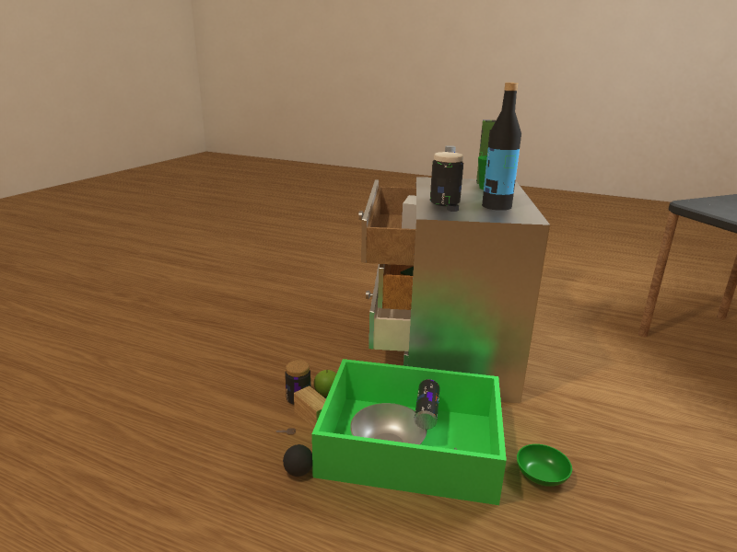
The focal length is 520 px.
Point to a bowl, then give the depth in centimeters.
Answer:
(388, 423), 129.7 centimeters

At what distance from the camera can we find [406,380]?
4.442 ft

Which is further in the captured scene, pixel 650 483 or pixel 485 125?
pixel 485 125

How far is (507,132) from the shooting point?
4.103ft

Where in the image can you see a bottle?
(503, 155)

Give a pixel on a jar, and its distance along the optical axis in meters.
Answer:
(446, 178), 1.315 meters

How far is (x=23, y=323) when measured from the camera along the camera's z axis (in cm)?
176.3

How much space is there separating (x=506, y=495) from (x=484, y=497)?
0.06 metres

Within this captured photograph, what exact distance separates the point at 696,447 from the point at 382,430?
29.79 inches

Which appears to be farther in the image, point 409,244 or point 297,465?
point 409,244

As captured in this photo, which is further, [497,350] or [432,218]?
[497,350]

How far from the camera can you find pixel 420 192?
4.836ft

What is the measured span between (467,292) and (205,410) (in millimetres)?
737

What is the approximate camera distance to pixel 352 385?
4.557ft

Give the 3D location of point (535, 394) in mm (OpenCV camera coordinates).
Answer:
(463, 328, 1452)

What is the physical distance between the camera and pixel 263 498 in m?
1.10

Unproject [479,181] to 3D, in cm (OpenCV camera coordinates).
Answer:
(32.3, -27.5, 152.6)

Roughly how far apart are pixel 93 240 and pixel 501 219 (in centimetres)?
208.2

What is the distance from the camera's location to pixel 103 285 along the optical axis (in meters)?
2.05

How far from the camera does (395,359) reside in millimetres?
1604
